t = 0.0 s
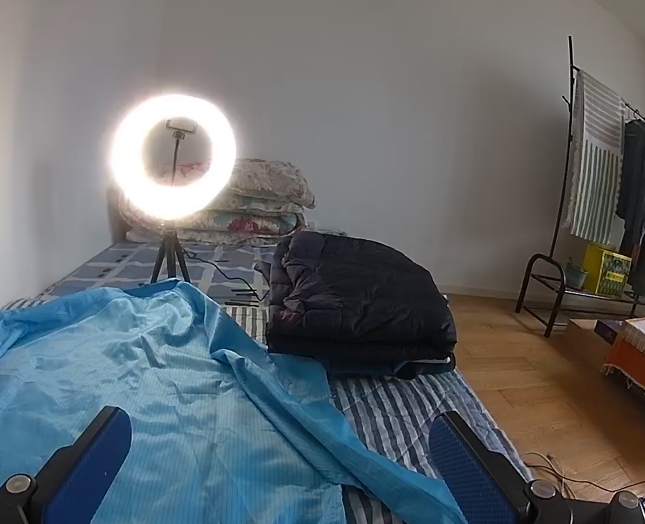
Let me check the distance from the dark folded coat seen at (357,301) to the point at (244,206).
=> about 92.5 cm
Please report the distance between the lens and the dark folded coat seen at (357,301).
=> about 53.4 cm
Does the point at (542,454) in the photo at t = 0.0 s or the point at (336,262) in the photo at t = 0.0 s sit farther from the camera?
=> the point at (542,454) in the photo at t = 0.0 s
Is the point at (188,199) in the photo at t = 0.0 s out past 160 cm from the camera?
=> no
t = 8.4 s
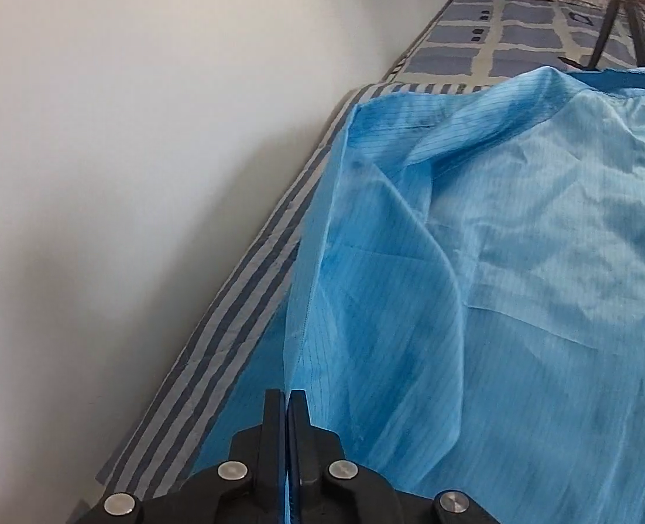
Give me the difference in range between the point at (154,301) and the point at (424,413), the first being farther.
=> about 12.1 cm
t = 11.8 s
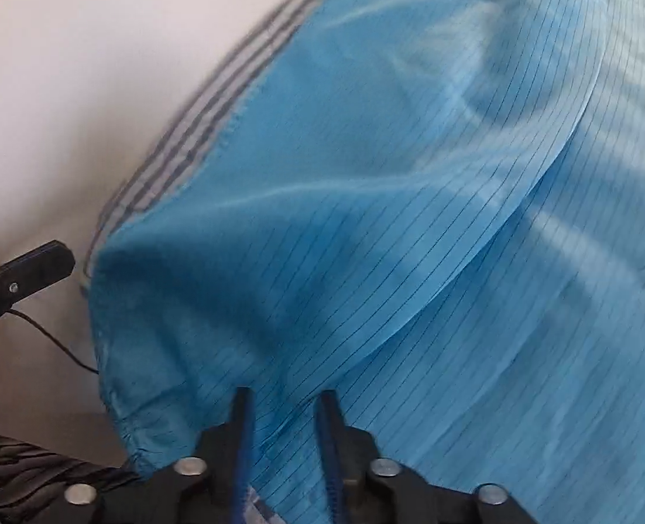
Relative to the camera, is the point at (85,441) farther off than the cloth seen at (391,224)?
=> yes
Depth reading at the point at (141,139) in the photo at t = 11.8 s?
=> about 29.8 cm
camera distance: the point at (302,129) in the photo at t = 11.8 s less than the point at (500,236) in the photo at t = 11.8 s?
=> no
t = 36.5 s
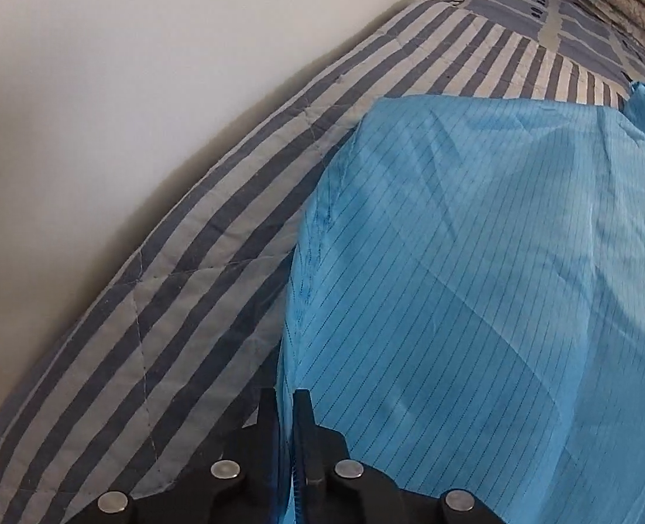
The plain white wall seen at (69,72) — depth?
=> about 13.0 cm
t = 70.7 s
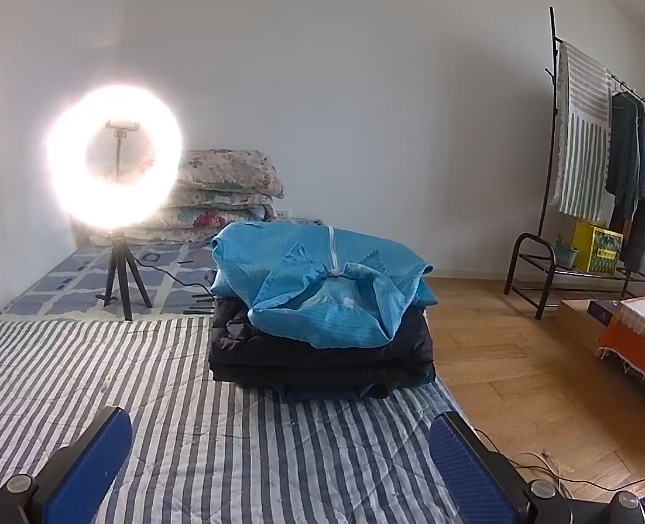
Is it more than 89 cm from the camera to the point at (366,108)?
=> yes
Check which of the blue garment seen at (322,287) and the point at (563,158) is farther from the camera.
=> the point at (563,158)
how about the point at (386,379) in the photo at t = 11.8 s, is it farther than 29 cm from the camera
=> no
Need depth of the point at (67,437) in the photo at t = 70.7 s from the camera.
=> about 35.4 cm
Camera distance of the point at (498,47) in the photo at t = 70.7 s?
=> about 173.4 cm
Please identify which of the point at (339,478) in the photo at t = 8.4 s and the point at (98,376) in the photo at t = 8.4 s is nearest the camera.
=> the point at (339,478) in the photo at t = 8.4 s
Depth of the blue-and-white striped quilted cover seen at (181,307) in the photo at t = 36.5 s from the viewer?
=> about 15.4 cm
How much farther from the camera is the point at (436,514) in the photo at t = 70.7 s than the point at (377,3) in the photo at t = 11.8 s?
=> 12.5 cm
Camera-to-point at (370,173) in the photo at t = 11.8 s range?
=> about 14.6 cm
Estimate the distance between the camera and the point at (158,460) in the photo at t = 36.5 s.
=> about 12.1 cm
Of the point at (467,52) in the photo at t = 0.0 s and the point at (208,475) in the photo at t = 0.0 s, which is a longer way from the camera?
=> the point at (467,52) in the photo at t = 0.0 s
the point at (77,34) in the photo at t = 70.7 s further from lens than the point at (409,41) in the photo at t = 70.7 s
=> no
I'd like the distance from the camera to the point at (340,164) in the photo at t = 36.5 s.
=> about 17.6 cm
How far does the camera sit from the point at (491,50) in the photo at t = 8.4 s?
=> about 49.6 cm
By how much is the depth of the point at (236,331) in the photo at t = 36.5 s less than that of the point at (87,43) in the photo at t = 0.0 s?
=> 69.3 cm
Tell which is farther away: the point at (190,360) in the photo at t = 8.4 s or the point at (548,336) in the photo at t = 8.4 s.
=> the point at (190,360) in the photo at t = 8.4 s
